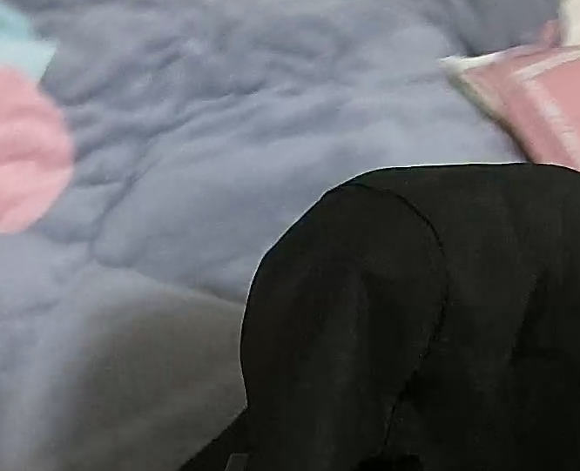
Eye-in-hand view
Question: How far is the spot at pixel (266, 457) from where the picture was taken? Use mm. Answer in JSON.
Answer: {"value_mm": 101}

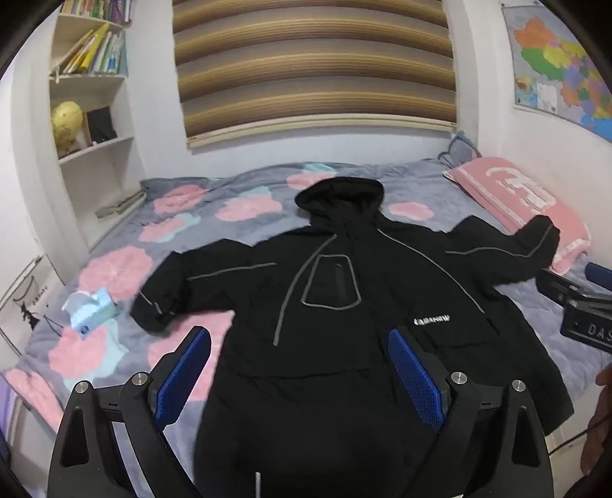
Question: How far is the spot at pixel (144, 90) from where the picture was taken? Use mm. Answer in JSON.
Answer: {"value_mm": 769}

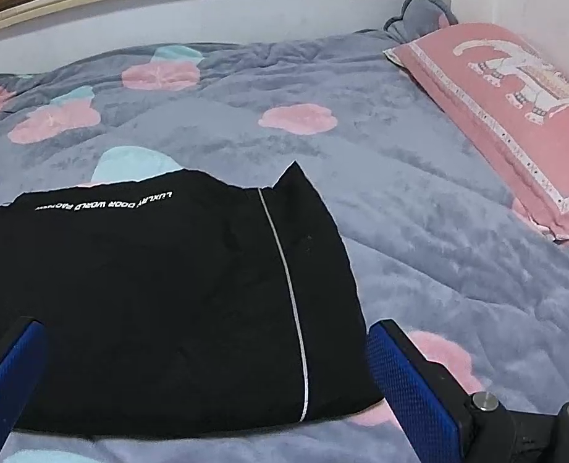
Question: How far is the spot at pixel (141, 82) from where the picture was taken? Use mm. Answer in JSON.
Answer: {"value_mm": 720}

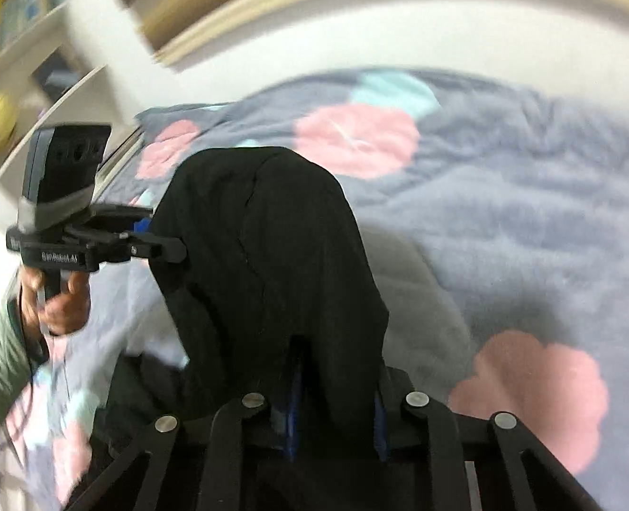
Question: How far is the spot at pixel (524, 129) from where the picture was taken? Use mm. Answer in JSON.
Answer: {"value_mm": 298}

